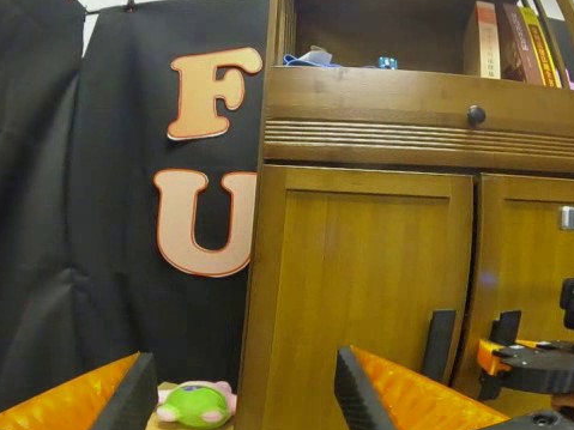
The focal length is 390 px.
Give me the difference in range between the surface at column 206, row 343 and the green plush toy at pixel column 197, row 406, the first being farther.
Around 38.0 centimeters deeper.
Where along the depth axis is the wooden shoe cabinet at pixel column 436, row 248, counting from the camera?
Roughly 47.5 centimeters from the viewpoint.
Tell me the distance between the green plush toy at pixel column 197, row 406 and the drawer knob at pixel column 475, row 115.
Looks like 76.3 centimeters.
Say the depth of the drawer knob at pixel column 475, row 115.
It's 46.4 centimeters away.
